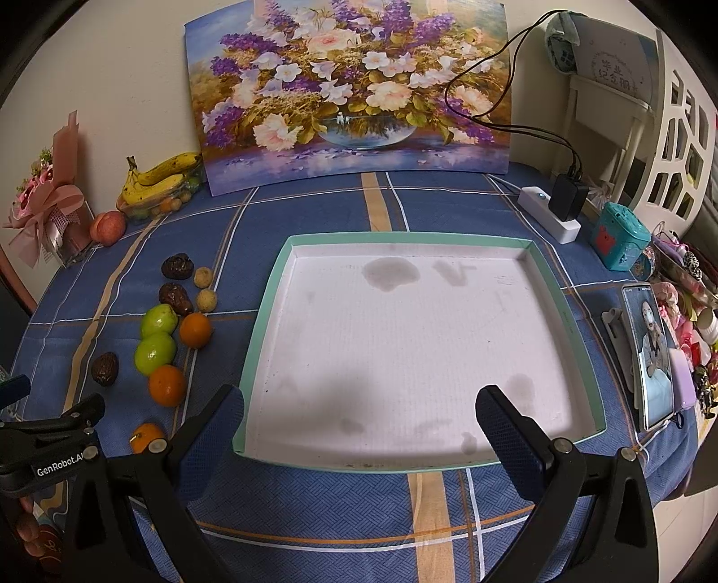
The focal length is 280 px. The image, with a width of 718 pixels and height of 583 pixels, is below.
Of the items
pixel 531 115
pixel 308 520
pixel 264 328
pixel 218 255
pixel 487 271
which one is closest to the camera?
pixel 308 520

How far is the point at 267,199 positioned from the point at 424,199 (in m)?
0.247

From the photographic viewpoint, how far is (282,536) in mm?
138

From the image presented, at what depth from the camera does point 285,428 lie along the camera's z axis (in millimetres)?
194

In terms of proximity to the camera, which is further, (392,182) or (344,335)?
(392,182)

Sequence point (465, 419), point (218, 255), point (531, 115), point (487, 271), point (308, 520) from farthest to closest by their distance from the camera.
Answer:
1. point (531, 115)
2. point (218, 255)
3. point (487, 271)
4. point (465, 419)
5. point (308, 520)

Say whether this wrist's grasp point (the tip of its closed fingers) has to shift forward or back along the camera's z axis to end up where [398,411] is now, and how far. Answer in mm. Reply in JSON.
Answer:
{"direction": "forward", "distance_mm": 69}

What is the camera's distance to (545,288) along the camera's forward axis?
250 mm

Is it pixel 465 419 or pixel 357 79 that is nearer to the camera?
pixel 465 419

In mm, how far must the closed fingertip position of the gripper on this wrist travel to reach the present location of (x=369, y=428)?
82

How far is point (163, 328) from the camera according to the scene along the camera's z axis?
0.775 feet

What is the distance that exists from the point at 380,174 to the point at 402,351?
34.3 cm

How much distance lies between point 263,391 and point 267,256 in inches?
6.73

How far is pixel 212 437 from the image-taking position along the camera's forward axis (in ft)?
0.244

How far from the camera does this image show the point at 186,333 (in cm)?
22.7

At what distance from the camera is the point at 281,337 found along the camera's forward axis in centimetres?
24.5

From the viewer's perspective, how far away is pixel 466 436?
18.0 cm

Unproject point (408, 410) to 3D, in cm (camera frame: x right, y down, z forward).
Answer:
(3.9, 7.8, 19.8)

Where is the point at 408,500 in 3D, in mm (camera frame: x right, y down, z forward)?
(35, 134, 155)

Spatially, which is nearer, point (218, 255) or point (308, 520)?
point (308, 520)

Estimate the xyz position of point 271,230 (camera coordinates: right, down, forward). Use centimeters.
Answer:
(-11.7, -10.5, 34.9)

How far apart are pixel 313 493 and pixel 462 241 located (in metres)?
0.282

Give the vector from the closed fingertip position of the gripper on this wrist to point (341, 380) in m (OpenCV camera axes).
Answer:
(-0.014, 0.022, 0.087)

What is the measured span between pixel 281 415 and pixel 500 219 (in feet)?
1.215

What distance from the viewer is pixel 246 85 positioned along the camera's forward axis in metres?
0.325

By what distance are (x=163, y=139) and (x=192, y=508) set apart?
652mm

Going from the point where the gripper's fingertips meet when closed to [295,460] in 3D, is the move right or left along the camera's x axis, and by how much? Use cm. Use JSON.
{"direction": "left", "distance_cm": 4.7}
